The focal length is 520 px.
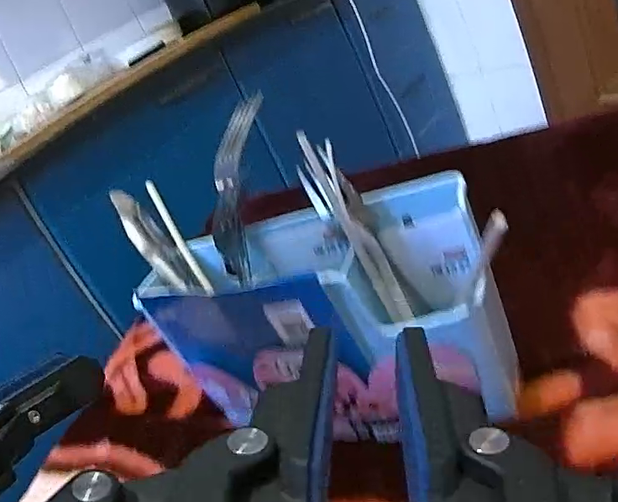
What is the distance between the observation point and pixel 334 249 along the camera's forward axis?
28.5 centimetres

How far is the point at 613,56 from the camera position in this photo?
3.796 feet

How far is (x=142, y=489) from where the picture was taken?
77mm

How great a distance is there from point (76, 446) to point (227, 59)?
0.778 m

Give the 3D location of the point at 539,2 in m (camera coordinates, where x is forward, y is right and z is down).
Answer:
(1.182, 0.619, -0.676)

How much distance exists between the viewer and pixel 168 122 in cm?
86.7

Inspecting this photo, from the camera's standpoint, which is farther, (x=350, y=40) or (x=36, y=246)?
(x=350, y=40)

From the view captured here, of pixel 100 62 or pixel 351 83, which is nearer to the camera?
pixel 100 62

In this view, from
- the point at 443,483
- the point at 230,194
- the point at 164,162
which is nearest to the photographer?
the point at 443,483

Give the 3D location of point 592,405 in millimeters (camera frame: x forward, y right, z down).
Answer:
(219, 137, 79)

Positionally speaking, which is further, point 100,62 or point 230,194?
point 100,62

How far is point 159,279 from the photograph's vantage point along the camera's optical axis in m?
0.317

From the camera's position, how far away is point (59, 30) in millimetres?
1151

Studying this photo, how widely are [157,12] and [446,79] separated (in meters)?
0.921

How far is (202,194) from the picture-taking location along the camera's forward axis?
930 millimetres

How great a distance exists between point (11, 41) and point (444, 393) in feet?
4.460

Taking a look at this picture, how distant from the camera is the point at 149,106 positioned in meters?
0.836

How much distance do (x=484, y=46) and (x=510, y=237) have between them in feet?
4.153

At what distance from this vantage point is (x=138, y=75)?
79.5 centimetres

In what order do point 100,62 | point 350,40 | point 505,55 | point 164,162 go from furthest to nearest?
point 505,55
point 350,40
point 100,62
point 164,162

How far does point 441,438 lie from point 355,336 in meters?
0.147

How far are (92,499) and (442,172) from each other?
0.462m

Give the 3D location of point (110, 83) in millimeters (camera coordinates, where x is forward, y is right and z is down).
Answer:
(776, -334, -269)
